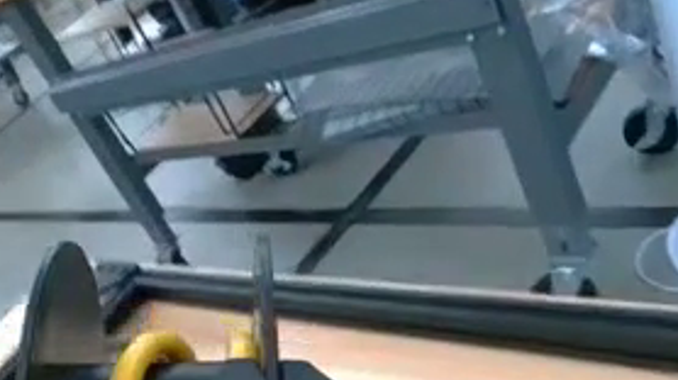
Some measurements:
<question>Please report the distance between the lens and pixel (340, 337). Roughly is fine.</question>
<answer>0.5 m.</answer>
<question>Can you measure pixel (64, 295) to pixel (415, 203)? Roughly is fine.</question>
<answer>2.1 m.</answer>
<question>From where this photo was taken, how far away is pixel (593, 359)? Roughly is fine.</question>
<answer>0.4 m.</answer>
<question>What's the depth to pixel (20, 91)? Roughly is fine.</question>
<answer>5.0 m.</answer>
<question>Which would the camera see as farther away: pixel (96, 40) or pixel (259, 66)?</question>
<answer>Pixel (96, 40).</answer>
